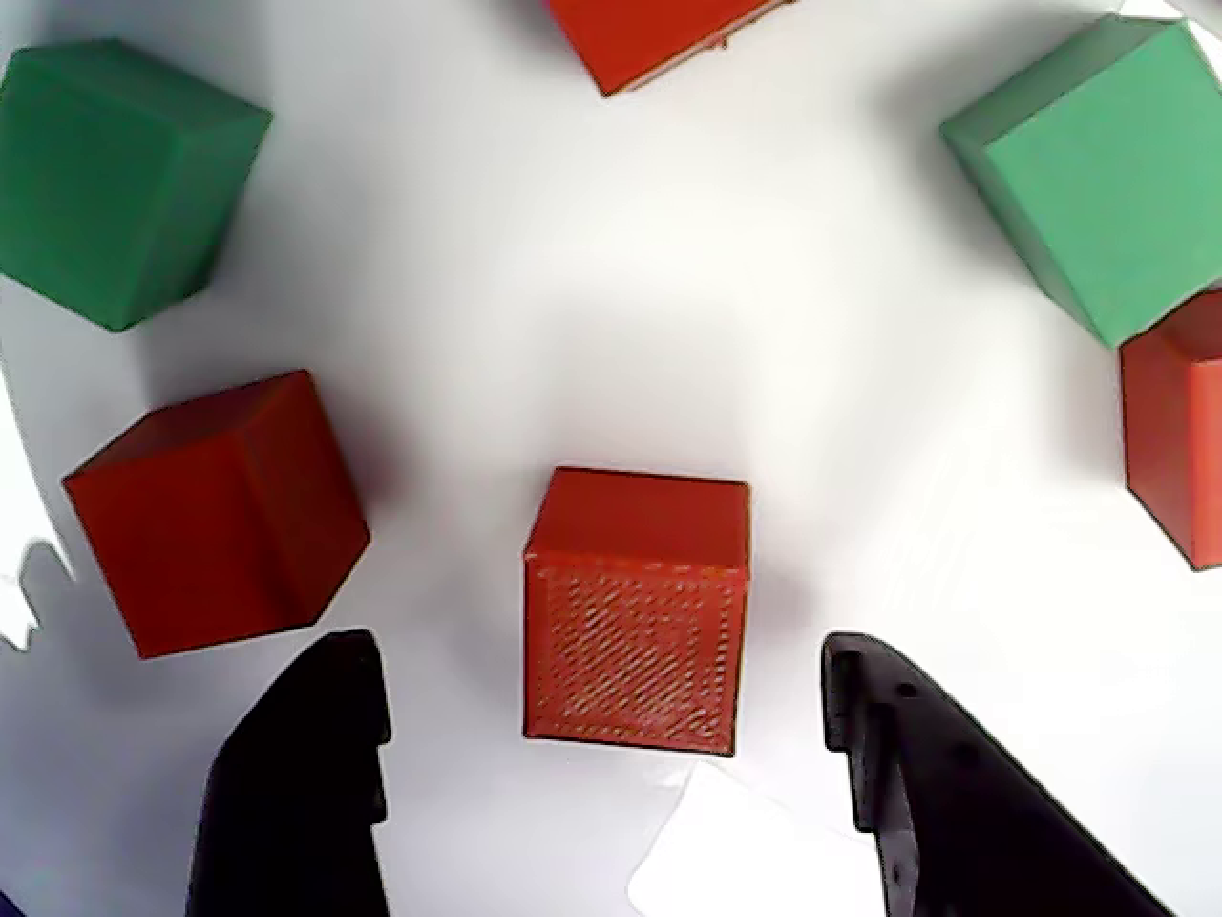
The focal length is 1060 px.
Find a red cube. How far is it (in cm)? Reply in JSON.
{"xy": [638, 558], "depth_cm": 9.7}
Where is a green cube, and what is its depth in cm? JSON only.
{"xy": [125, 153], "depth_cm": 8.2}
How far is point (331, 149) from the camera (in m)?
0.103
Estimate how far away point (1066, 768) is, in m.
0.126
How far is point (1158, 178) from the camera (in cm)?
8.3
